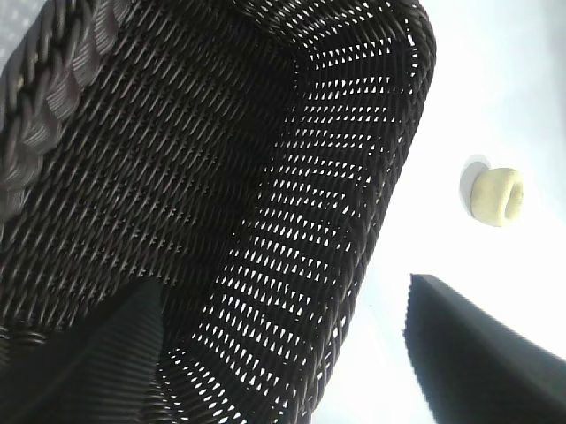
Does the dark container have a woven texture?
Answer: Yes, it does.
how far between the point @ [495, 195] and point [416, 332]
I need it in millimeters.
Answer: Approximately 425 millimetres.
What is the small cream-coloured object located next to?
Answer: The small cream-coloured object is next to the dark woven basket.
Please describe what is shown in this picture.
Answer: The picture shows a dark woven basket on a pale surface with a small, rounded, cream-coloured object beside it, and blurred dark gripper fingers at the lower edge.
how far away is point [539, 193] from the camera in this shot
I need it in millimeters.
Answer: Depth: 596 millimetres.
Along the viewing direction, how far away is the point @ [495, 195]? I need it in millimeters.
Answer: 495 millimetres or so.
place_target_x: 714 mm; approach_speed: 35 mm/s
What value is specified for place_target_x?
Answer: The value specified for place_target_x is 714 mm.
Not the pixel distance, the real one: how far is point [539, 355] from point [218, 180]? I need it in millimeters.
Answer: Estimated: 243 millimetres.
